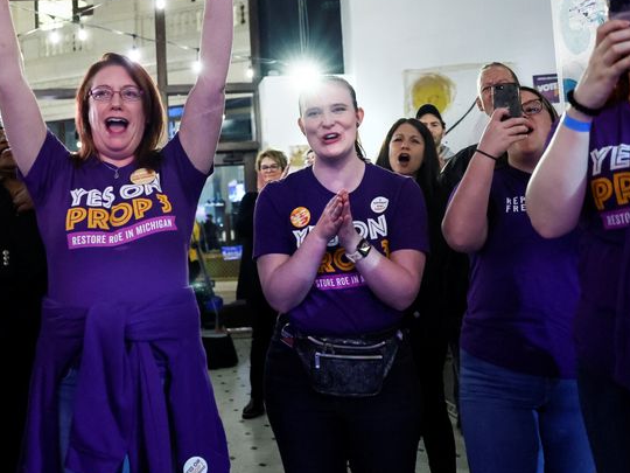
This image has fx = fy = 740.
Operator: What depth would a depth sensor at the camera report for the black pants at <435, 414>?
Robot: Somewhere near 2.59 m.
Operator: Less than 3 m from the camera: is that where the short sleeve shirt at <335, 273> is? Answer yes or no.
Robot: Yes
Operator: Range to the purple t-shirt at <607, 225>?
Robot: It's 1.51 m away.
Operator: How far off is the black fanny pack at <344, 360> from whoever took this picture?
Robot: Maybe 1.79 m.
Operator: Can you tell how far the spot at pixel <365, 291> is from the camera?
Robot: Close to 1.87 m.
